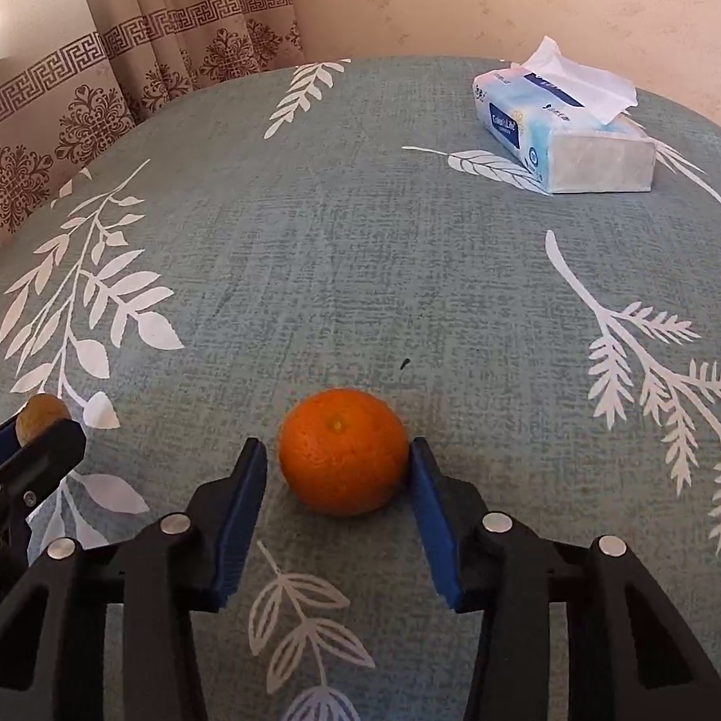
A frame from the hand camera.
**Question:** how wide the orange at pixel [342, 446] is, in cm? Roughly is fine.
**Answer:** Approx. 4 centimeters

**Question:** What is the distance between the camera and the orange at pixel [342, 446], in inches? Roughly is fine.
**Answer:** Approx. 4 inches

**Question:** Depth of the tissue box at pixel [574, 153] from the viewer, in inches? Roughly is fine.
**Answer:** Approx. 7 inches

